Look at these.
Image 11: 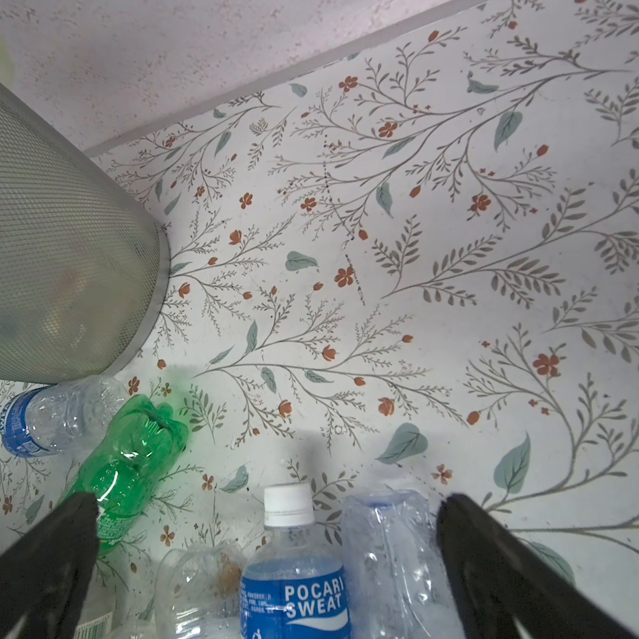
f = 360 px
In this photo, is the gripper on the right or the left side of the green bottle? Right.
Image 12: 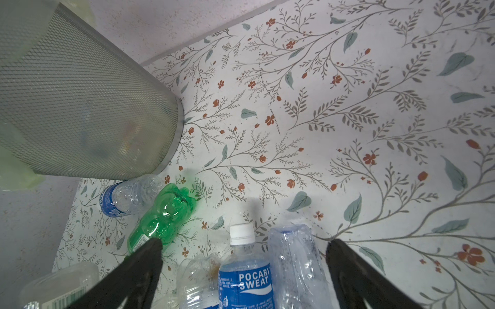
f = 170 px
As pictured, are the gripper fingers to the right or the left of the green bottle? Right.
